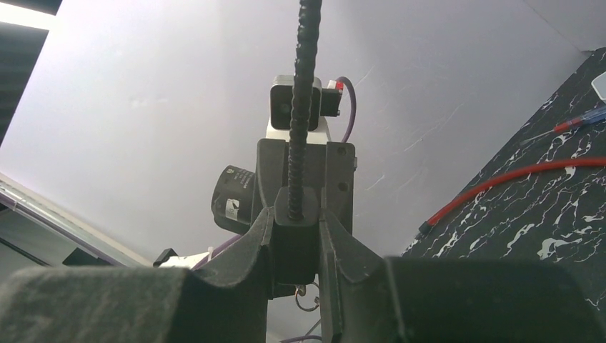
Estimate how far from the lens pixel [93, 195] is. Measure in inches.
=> 32 in
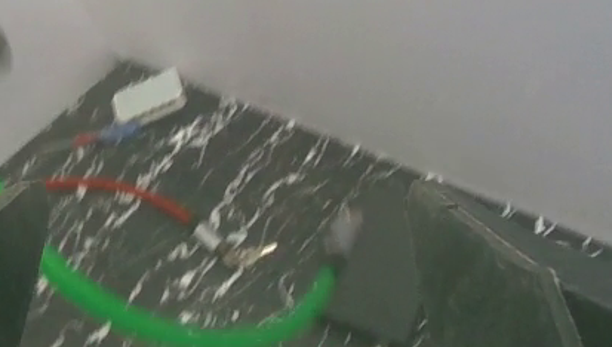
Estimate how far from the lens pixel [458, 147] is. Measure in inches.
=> 28 in
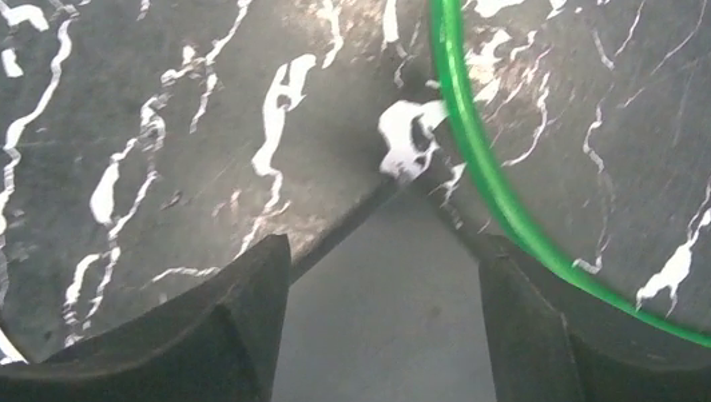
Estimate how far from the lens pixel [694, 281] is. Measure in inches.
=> 9 in
